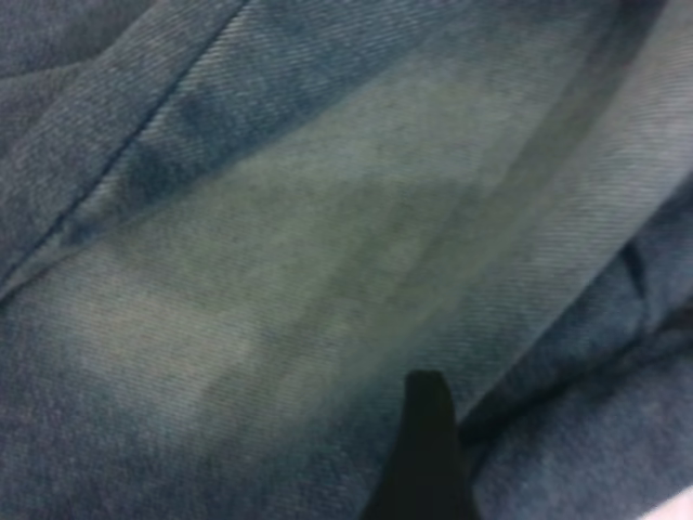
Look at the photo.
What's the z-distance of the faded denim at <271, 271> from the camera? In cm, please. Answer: 14.6 centimeters
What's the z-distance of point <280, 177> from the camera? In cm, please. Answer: 15.1 centimeters
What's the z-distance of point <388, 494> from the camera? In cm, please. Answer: 8.6 centimeters
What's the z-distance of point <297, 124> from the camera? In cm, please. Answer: 15.0 centimeters
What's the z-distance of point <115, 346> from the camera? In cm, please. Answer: 14.2 centimeters
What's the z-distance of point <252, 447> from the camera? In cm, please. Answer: 13.6 centimeters
